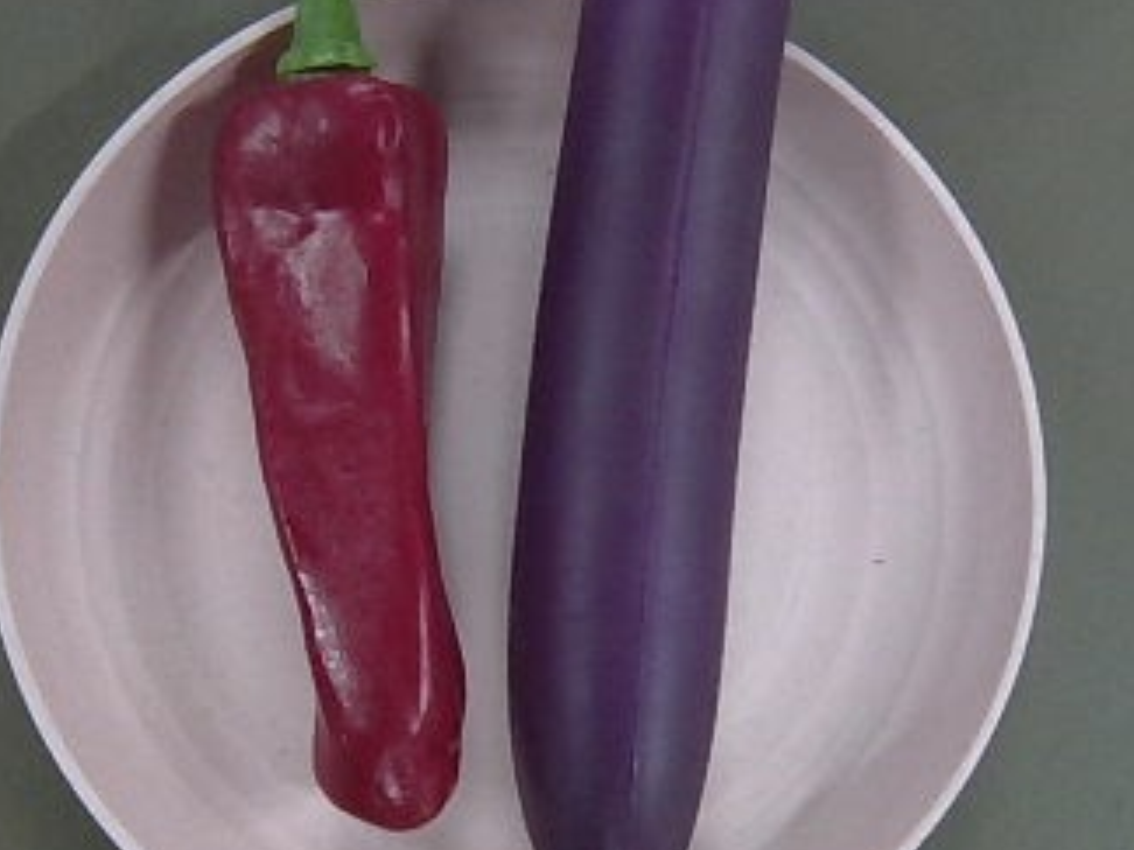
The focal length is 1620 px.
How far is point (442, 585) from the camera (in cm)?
29.5
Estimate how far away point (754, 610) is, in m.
0.329
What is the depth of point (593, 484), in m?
0.288
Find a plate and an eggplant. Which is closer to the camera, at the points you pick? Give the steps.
Plate: at (890, 445), depth ≈ 33.0 cm
Eggplant: at (642, 334), depth ≈ 28.6 cm
Depths: 28.6 < 33.0
Closer to the camera: eggplant
